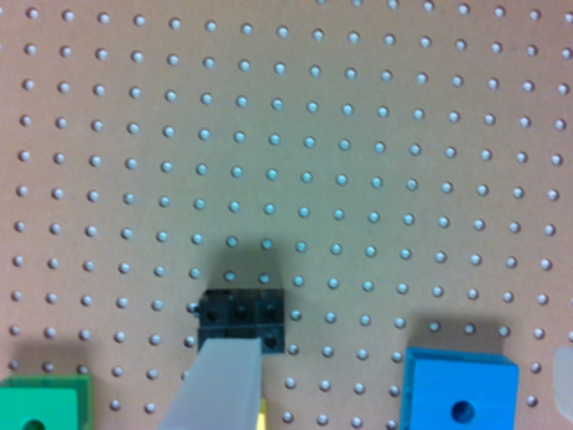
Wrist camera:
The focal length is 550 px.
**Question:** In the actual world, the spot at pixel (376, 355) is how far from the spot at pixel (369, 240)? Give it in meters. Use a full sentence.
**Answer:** Measured point to point, the spot at pixel (376, 355) and the spot at pixel (369, 240) are 0.084 metres apart.

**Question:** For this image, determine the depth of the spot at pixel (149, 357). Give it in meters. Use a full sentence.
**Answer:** From the viewpoint of this photo, the spot at pixel (149, 357) is 0.404 metres away.

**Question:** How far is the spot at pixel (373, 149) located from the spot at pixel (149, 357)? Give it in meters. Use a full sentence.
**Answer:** As the crow flies, the spot at pixel (373, 149) to the spot at pixel (149, 357) is 0.222 metres.

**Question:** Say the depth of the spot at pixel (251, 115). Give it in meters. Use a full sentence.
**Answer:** Seen from the camera, the spot at pixel (251, 115) lies at a depth of 0.395 metres.

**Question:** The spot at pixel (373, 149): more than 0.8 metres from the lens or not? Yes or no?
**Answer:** No.

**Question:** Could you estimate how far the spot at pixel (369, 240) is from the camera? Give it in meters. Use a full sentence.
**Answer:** The distance between the lens and the spot at pixel (369, 240) is 0.399 metres.

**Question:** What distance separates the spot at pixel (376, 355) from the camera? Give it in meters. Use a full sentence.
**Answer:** Looking through the camera, the spot at pixel (376, 355) is about 0.403 metres away.

